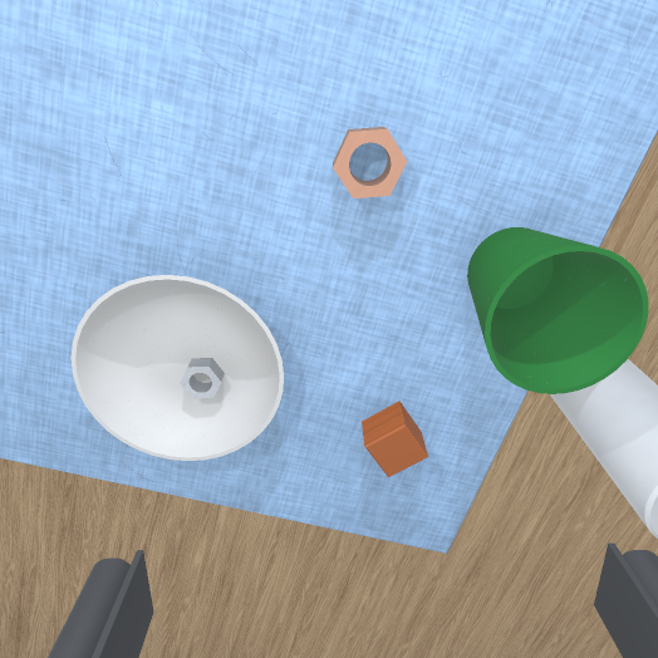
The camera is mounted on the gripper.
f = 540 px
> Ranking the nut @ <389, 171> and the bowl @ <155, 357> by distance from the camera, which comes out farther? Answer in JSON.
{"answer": "bowl"}
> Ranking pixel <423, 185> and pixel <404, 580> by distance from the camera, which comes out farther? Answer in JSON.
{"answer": "pixel <404, 580>"}
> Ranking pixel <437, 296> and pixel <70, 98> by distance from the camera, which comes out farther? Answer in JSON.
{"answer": "pixel <437, 296>"}
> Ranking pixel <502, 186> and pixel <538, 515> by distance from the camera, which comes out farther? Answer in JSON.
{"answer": "pixel <538, 515>"}
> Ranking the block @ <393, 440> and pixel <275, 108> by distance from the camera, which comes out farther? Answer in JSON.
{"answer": "block @ <393, 440>"}
